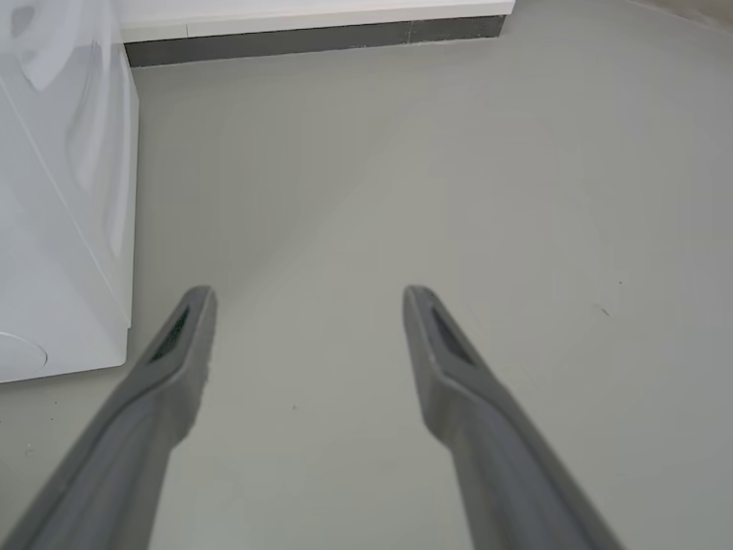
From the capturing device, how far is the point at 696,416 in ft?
1.693

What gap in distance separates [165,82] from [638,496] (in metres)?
0.859

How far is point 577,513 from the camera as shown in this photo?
6.7cm

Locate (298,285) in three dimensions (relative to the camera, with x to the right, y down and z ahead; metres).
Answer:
(-0.082, 0.012, 0.563)

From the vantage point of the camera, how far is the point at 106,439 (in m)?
0.066

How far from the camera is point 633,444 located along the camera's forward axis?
49.1 centimetres

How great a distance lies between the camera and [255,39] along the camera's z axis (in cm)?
82.1

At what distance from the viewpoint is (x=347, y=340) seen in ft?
1.725

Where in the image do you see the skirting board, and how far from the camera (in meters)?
(315, 21), 0.811 meters

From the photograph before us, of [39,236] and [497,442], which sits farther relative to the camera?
[39,236]

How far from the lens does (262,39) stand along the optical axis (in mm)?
826

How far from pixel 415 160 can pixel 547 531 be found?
0.684 m

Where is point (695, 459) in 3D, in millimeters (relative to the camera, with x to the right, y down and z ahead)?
(312, 176, 489)

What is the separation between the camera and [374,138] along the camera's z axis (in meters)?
0.740

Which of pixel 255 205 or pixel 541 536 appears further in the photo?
pixel 255 205

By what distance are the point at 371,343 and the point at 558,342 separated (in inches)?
8.08

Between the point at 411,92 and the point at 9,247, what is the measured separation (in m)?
0.681

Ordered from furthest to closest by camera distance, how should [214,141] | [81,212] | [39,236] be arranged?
[214,141] → [81,212] → [39,236]
